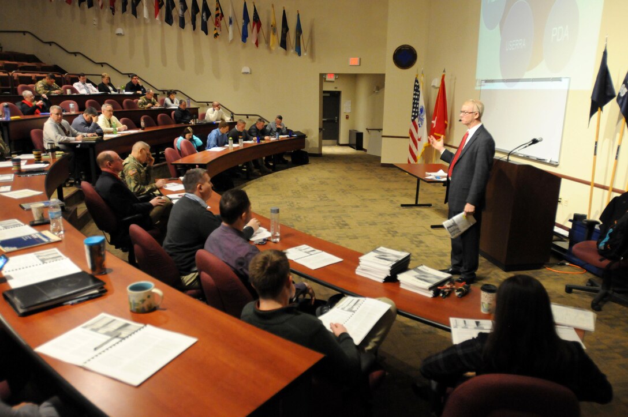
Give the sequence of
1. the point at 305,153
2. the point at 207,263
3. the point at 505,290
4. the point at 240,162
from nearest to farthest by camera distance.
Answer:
the point at 505,290, the point at 207,263, the point at 240,162, the point at 305,153

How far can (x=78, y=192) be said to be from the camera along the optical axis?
6.28 meters

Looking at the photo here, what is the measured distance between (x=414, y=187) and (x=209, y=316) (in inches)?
279

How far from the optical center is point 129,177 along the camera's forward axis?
15.3ft

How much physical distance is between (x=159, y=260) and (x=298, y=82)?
10.3 metres

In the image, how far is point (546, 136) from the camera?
5.46 meters

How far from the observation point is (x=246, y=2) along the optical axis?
39.1 feet

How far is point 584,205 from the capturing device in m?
4.95

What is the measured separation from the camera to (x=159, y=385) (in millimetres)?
1421

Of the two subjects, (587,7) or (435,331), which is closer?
(435,331)

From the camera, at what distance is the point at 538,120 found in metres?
5.59

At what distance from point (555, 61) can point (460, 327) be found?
4.57 metres

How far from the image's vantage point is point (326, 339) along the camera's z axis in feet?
5.62

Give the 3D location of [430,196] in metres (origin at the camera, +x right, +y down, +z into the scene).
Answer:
(2.02, -0.21, 7.68)

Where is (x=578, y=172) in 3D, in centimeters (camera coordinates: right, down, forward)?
(297, -40, 498)

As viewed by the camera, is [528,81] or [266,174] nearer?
[528,81]

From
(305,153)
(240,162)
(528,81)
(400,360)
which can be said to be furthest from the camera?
(305,153)

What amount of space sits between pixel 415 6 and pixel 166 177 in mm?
6711

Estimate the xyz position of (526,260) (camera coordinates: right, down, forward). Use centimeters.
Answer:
(209, 52, 438)

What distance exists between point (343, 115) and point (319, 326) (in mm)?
13576

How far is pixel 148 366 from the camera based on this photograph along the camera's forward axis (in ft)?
4.96

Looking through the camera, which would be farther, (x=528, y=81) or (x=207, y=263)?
(x=528, y=81)

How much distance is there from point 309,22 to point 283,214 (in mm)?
7480
